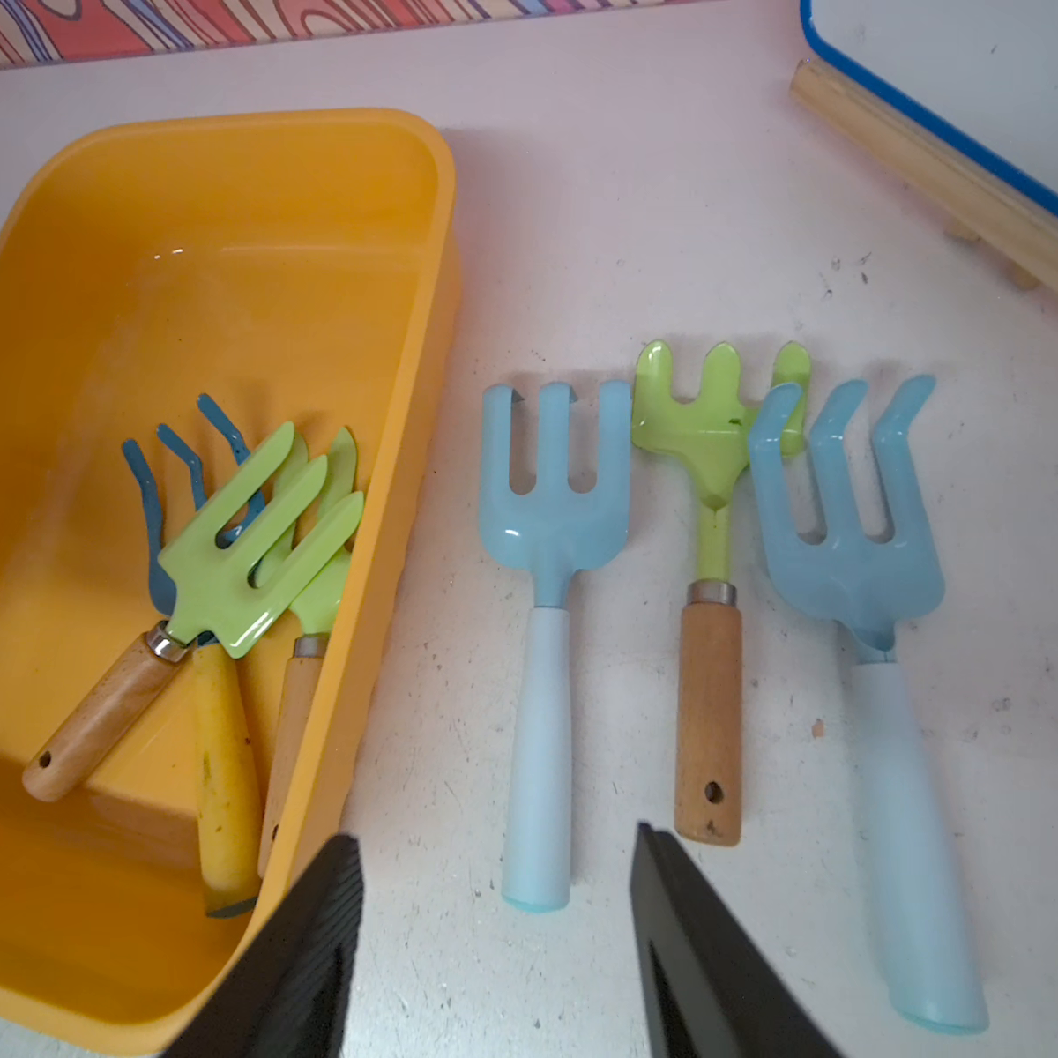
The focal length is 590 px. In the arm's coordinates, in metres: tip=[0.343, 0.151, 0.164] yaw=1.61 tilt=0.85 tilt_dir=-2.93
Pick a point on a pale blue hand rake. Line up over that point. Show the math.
Pale blue hand rake: pixel (860, 582)
Going straight down, the gripper lands at: (581, 811)
Gap right in the picture ≈ 0.112 m
Gap up in the picture ≈ 0.078 m
Picture right, in the arm's axes = (cos(yaw), sin(yaw)) = (cos(1.61), sin(1.61)) = (-0.039, 0.999)
Picture up, in the arm's axes = (-sin(yaw), cos(yaw)) = (-0.999, -0.039)
Move = gap right × picture right + gap up × picture up = 0.112 × (-0.039, 0.999) + 0.078 × (-0.999, -0.039) = (-0.082, 0.109) m
Target = tip + move = (0.343, 0.151) + (-0.082, 0.109) = (0.261, 0.260) m
Length of the move = √((-0.082)² + 0.109²) = 0.136 m
Already lined up (within 0.02 m)? 0.136 ≥ 0.02, so no
